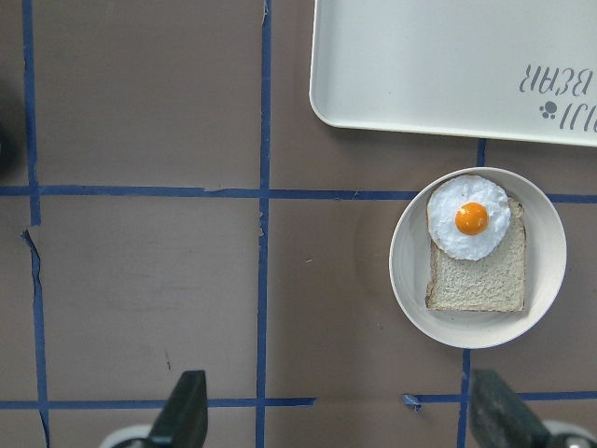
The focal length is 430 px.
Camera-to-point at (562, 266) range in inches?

18.6

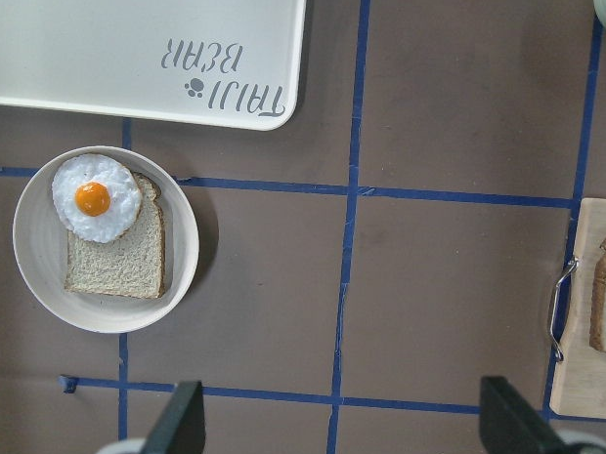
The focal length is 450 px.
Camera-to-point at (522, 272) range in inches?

19.2

